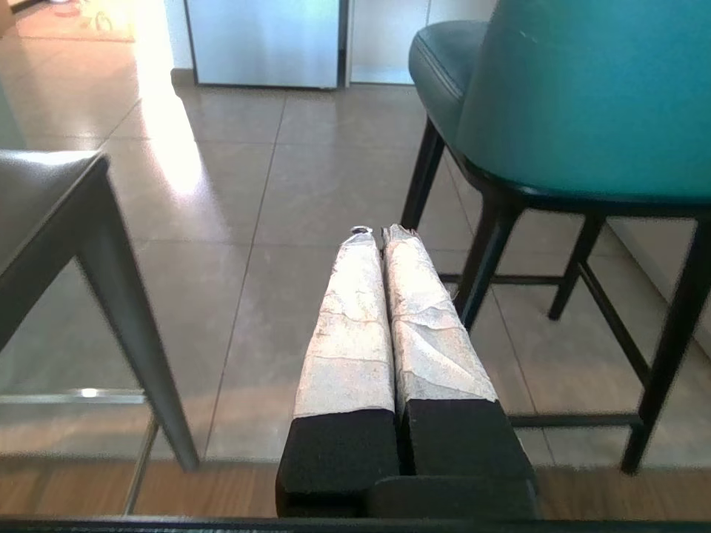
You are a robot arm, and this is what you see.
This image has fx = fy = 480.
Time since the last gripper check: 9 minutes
By how much does the camera's distance to the point at (69, 332) exceed its distance to the point at (10, 275) in centimeters?
=> 68.3
camera distance: the point at (314, 38) less than the point at (695, 383)? True or false?
=> false
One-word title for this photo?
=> Kitchen
Assess if the point at (681, 123) is at a larger distance from the camera than the point at (9, 488). True or false?
=> false
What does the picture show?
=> A gripper with two taped fingers points over a tiled floor, with a teal seat on dark legs to the right and a dark piece of furniture to the left.
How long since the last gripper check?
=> It has been 9 minutes since the last gripper check.
Quick one: depth of the teal stool near (609, 104) in centimeters?
=> 38.9
